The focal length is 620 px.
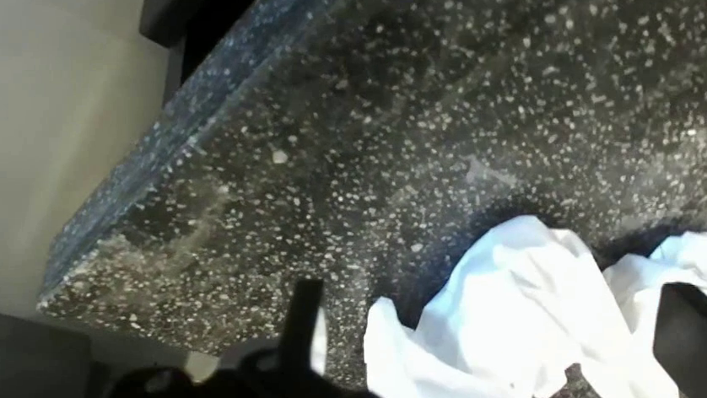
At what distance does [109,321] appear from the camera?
0.852ft

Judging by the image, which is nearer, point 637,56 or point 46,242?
point 637,56

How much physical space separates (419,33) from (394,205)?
0.234ft

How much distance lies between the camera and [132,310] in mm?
254

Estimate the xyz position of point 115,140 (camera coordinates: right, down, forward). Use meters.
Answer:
(-0.288, -0.071, 0.763)

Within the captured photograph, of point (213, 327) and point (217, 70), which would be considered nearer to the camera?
point (217, 70)

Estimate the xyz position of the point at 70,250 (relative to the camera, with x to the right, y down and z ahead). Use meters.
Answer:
(-0.107, 0.020, 0.238)

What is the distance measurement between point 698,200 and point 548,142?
0.255 feet

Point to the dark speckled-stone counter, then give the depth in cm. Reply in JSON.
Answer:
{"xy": [465, 137], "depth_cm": 19.2}

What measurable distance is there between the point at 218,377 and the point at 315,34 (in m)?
0.087

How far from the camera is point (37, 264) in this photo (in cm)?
60.9

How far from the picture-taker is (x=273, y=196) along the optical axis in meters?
0.207

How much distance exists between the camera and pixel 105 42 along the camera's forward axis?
0.848 m

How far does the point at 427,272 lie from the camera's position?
0.253 metres

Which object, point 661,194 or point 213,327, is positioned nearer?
point 661,194

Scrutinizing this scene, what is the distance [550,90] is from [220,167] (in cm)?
10.2

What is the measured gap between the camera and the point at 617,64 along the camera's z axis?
175mm

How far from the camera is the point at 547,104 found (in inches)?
7.26
